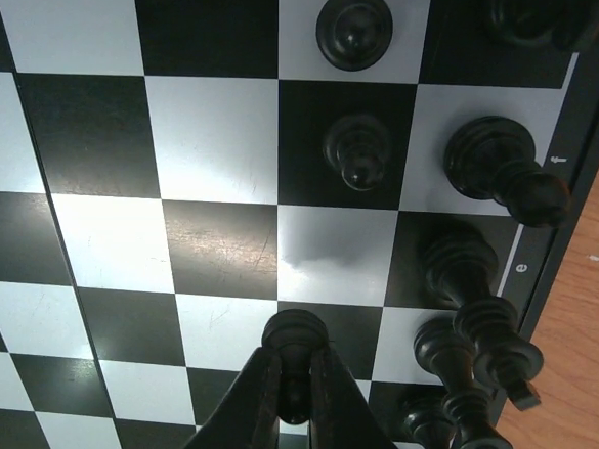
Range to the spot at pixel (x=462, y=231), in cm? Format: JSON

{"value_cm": 10.7}

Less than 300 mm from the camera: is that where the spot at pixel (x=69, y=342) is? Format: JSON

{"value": true}

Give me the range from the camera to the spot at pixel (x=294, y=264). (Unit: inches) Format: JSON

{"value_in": 4.5}

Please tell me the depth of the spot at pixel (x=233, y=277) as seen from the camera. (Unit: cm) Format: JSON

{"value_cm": 11.8}

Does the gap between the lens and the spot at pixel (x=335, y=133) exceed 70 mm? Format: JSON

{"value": true}

